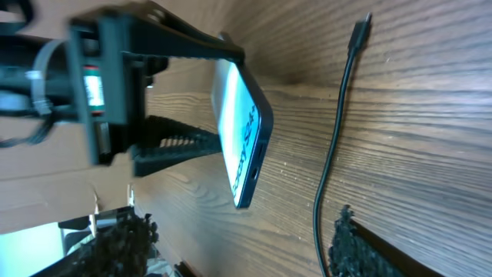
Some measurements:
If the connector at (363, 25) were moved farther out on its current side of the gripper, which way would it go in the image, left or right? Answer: Right.
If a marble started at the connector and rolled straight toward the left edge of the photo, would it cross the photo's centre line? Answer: Yes.
